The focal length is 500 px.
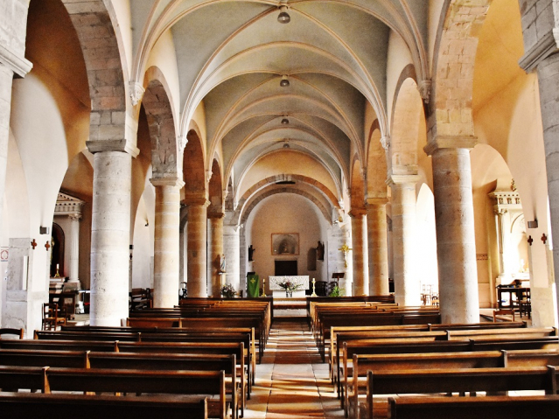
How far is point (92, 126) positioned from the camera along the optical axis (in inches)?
323

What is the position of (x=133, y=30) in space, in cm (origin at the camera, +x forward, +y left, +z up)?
(879, 261, 320)

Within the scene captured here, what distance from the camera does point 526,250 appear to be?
1675cm

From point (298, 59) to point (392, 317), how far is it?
27.8 ft

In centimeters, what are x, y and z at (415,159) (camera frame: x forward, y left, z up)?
(1198, -326, 119)

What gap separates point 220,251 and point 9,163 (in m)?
10.8

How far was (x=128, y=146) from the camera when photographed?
26.8 ft

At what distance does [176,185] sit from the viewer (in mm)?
12033

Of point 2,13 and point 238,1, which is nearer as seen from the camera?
point 2,13

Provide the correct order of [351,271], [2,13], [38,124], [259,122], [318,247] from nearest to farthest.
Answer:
1. [2,13]
2. [38,124]
3. [259,122]
4. [351,271]
5. [318,247]

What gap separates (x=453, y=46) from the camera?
8230 millimetres

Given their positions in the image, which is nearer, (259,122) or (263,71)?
(263,71)

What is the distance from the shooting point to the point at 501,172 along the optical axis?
52.4 feet

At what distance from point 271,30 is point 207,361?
988 cm

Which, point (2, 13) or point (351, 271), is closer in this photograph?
point (2, 13)

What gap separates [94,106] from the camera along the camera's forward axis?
8.26 metres

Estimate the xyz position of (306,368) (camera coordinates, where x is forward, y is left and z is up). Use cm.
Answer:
(748, -41, -240)

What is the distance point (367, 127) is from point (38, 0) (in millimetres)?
9814

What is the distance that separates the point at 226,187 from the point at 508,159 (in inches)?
444

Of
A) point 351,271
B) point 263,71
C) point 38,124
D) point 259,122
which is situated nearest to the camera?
point 38,124

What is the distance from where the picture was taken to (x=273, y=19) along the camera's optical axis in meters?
11.7

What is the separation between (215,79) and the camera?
13.1 meters

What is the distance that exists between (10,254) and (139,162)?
19.8 feet
